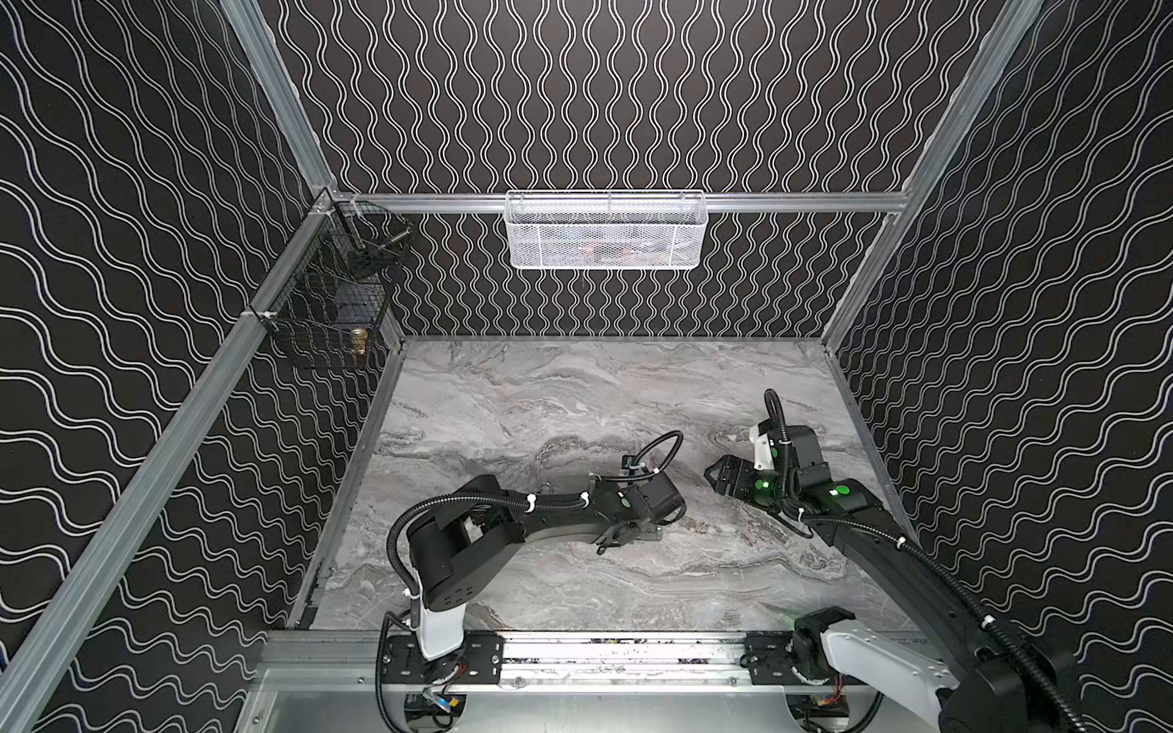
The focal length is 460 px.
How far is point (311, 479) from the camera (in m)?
0.91
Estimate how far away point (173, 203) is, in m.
0.59
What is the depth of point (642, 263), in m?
0.92
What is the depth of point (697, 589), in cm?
83.2
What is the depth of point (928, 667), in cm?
51.2
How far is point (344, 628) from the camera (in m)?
0.80
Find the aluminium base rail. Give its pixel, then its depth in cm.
(292, 662), 77.0 cm
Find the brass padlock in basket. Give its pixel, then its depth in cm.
(359, 336), 82.8 cm
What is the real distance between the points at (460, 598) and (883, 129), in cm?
105.4
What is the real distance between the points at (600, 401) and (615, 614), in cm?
46.8
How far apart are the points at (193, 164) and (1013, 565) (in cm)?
133.6
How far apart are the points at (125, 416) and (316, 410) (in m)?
0.39
